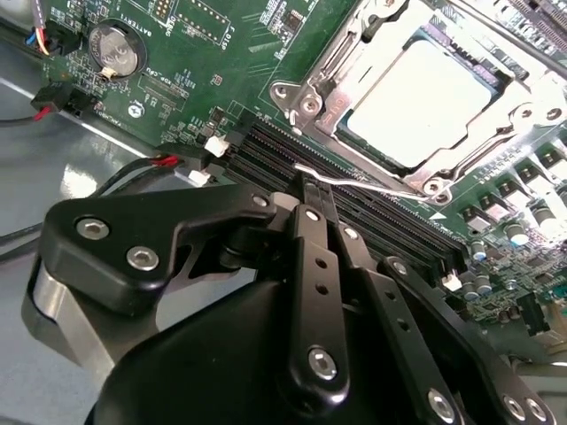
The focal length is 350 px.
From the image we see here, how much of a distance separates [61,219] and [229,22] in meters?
0.10

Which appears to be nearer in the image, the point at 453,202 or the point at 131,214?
the point at 131,214

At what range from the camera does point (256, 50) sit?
0.14m

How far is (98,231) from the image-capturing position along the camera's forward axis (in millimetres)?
72

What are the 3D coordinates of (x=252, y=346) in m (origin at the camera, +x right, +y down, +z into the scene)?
(-0.006, 0.026, 0.068)

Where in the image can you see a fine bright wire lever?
(363,183)

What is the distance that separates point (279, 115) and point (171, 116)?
0.05 m

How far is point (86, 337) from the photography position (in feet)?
0.22

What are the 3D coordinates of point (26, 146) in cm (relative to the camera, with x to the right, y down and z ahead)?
(-10.7, -2.7, 14.5)

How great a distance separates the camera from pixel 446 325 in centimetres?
9.8

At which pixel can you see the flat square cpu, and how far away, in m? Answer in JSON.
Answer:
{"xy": [416, 88], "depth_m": 0.131}

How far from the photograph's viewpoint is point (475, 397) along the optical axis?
8.2 cm

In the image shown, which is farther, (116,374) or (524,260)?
(524,260)

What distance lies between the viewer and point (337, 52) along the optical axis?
0.13 metres

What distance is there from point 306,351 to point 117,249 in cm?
4.2

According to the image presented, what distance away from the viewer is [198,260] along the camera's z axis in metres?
0.10

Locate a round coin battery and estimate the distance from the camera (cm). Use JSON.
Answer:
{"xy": [116, 49], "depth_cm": 14.0}

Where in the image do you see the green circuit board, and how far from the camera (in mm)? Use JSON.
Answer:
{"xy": [213, 53], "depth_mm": 142}

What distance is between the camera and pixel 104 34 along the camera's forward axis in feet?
0.45

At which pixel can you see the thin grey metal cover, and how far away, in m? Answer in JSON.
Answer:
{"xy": [483, 136], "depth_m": 0.142}

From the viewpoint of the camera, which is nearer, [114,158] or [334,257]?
[334,257]

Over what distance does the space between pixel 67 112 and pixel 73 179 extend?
0.04 meters
